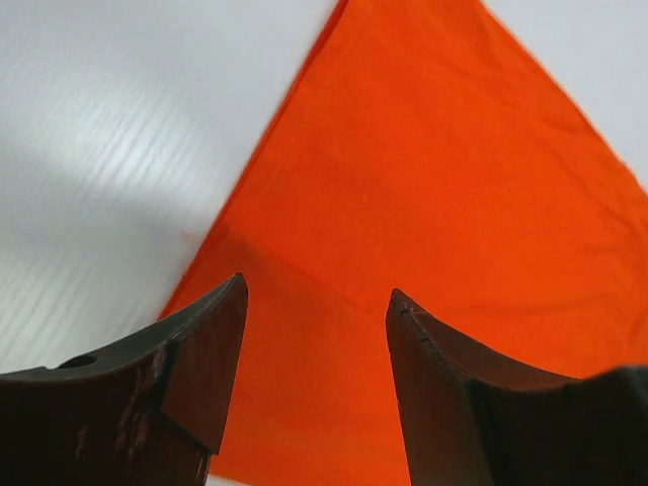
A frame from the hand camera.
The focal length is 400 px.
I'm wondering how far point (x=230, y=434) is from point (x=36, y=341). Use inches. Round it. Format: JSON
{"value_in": 4}
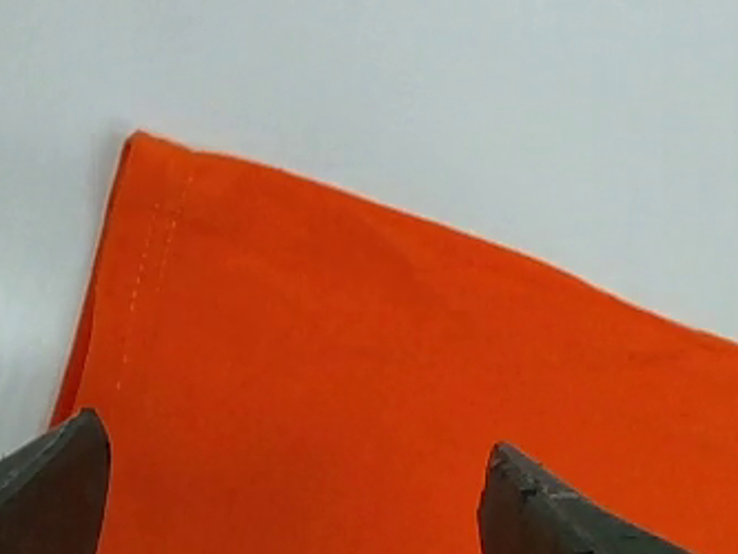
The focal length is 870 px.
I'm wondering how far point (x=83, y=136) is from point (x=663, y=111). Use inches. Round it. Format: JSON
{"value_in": 8}
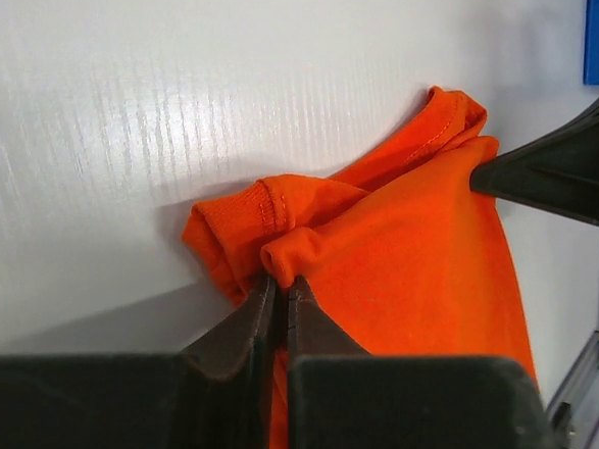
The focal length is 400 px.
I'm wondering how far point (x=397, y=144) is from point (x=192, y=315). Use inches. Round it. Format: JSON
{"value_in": 5}
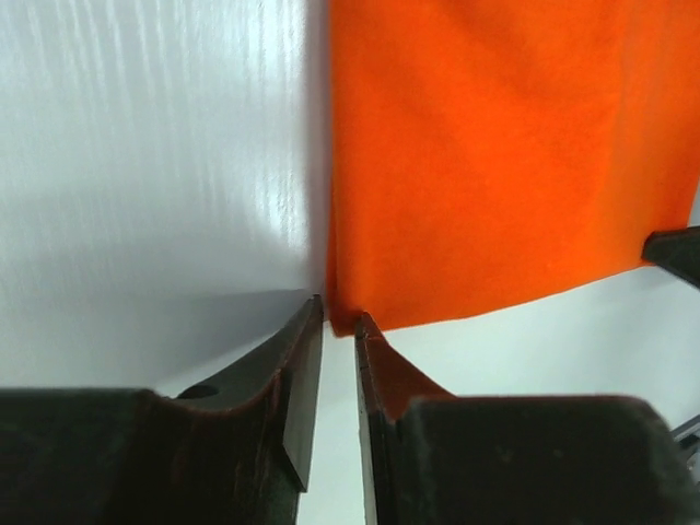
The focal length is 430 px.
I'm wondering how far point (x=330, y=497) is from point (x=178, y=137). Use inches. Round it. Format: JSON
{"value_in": 7}
